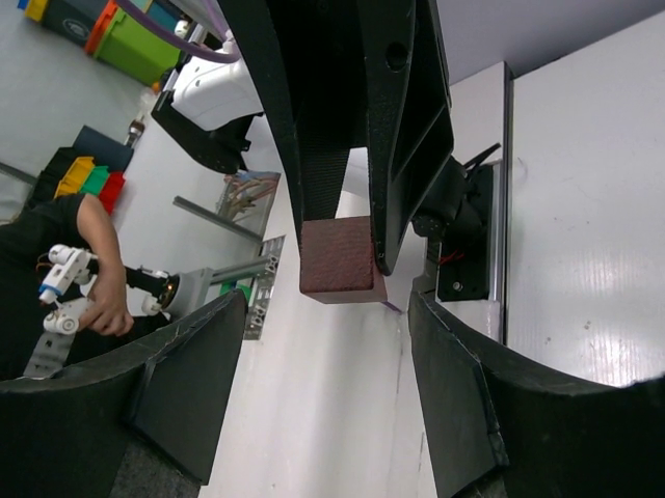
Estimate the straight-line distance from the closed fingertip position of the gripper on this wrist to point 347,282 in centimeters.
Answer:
1.2

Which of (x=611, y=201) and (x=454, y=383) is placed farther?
(x=611, y=201)

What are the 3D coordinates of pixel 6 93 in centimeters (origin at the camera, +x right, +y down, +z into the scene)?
(-174.0, -79.9, 210.4)

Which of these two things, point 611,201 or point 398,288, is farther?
point 398,288

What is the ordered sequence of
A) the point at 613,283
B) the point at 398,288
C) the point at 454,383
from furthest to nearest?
the point at 398,288 > the point at 613,283 > the point at 454,383

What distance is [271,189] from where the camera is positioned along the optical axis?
224.8 centimetres

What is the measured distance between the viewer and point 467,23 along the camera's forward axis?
24.10 inches

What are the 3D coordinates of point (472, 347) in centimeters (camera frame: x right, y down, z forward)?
(2.9, 2.2, 9.0)

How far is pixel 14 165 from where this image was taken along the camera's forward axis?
6.702ft

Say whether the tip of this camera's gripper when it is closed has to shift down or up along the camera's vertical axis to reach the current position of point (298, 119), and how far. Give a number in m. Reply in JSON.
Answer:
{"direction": "up", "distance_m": 0.071}

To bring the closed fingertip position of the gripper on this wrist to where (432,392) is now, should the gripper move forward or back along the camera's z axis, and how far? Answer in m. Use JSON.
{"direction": "back", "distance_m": 0.043}

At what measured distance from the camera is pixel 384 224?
15.7 cm

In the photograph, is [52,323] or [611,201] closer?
[611,201]

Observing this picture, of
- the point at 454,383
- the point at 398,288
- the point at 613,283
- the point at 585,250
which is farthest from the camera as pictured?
the point at 398,288

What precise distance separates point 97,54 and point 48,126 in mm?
564

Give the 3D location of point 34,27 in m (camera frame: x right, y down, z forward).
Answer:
(-1.716, -1.233, 2.267)

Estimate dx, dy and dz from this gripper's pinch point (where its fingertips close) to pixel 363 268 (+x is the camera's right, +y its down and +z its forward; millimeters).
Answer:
(14, -10, 6)

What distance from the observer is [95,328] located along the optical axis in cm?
72.4

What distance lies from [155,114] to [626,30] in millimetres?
591

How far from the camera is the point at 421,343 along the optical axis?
121 millimetres

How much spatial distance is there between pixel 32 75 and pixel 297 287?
2341 mm

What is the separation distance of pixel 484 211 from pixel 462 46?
0.291m

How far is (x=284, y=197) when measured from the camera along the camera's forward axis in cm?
103.4

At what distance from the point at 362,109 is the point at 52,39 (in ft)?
9.546

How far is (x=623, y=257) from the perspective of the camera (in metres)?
0.414

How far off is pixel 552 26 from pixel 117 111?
8.396ft

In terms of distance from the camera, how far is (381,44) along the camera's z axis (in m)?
0.140
